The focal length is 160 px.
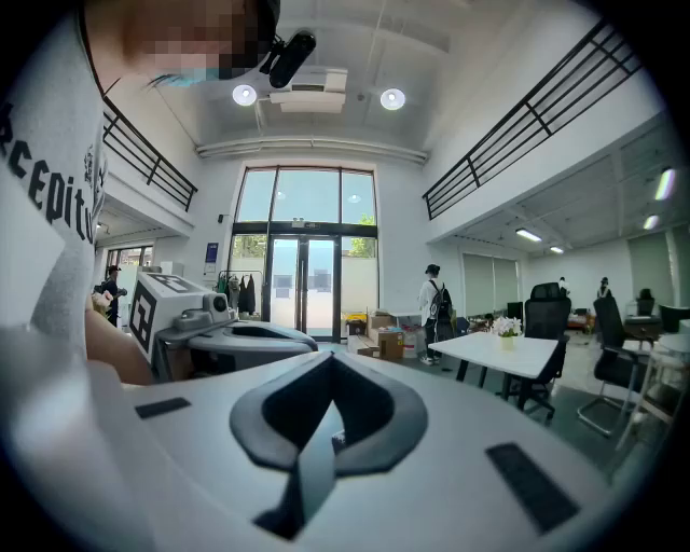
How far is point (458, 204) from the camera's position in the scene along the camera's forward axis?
2.501 meters

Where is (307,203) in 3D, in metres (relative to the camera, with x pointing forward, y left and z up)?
(3.747, 0.737, 1.754)

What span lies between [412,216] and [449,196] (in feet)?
3.168

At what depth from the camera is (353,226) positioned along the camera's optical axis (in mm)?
3820

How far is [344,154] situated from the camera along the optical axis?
142.11 inches

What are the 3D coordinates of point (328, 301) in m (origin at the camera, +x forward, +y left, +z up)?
(3.689, 0.225, -0.603)

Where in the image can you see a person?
(433, 314)

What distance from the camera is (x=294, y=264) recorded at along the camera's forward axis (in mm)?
3664

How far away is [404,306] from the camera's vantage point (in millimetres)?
3434

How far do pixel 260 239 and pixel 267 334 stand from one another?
390.2 cm

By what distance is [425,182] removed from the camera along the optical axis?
3701 millimetres

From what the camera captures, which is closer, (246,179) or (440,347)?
(440,347)

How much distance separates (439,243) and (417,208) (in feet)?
3.336

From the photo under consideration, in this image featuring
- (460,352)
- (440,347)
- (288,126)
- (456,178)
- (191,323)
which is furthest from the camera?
(288,126)

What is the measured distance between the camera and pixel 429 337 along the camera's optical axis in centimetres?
222.0

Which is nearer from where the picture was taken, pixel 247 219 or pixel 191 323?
pixel 191 323

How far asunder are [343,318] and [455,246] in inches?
133.41

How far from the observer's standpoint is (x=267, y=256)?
3.519m
